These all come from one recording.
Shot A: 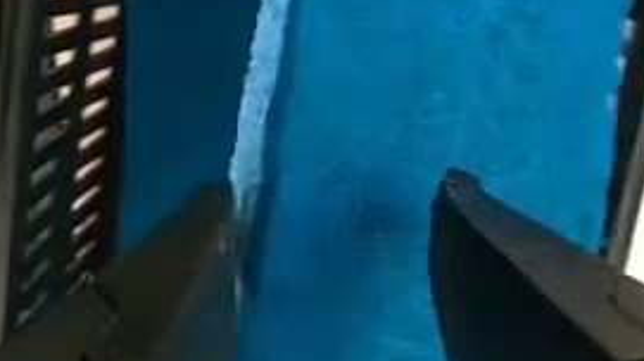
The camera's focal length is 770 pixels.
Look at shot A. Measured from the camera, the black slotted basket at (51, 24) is 13 centimetres away.
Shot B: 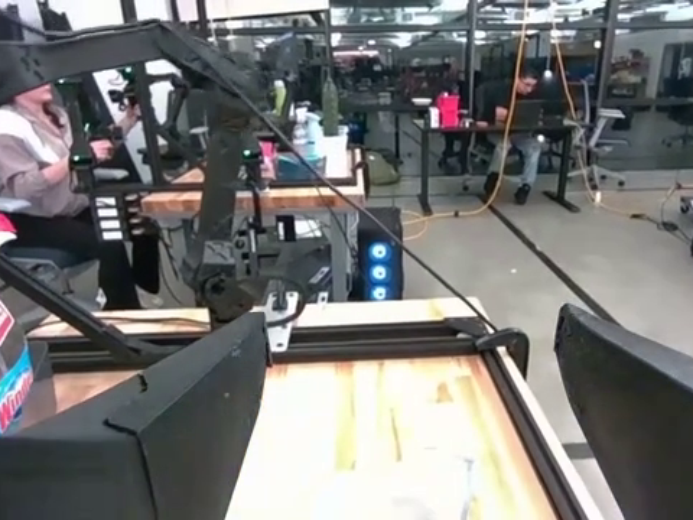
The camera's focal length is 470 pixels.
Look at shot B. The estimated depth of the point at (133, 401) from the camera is 7 centimetres.
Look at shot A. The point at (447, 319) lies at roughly 10 centimetres from the camera.
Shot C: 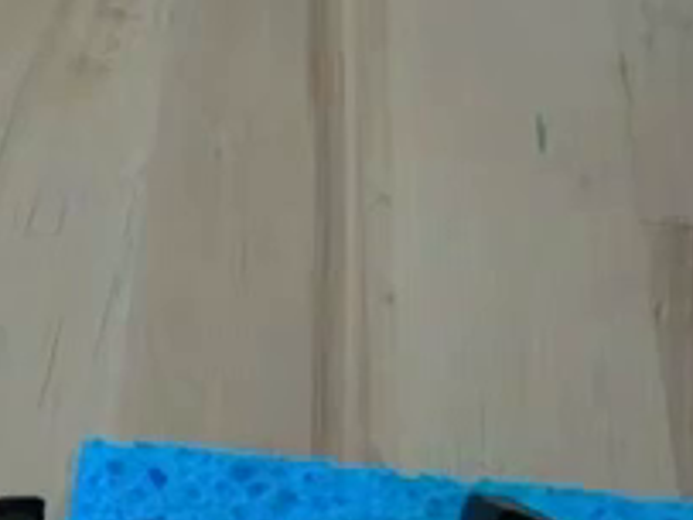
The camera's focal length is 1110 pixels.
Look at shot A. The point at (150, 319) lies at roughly 7 centimetres from the camera.
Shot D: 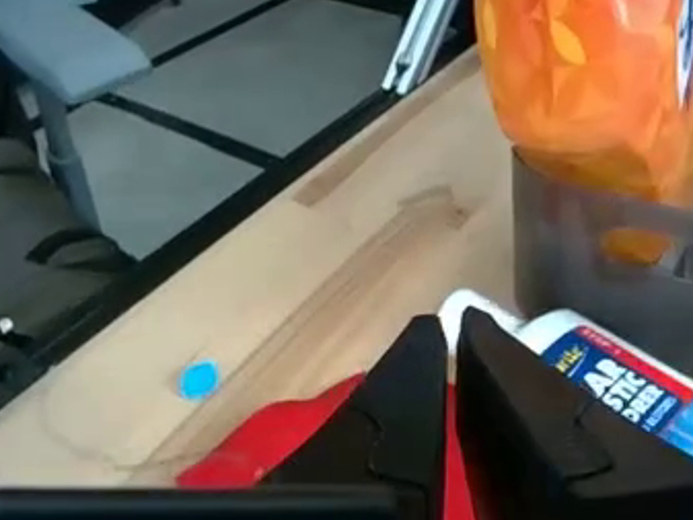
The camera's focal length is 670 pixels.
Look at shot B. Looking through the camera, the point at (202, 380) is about 8 centimetres away.
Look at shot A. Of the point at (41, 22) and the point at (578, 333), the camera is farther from the point at (41, 22).
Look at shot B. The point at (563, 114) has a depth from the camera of 456 centimetres.
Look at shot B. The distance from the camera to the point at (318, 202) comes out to 168 centimetres.
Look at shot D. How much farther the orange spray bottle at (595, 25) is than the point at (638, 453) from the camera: 12 centimetres.
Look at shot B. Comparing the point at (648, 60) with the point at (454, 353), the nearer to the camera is the point at (454, 353).
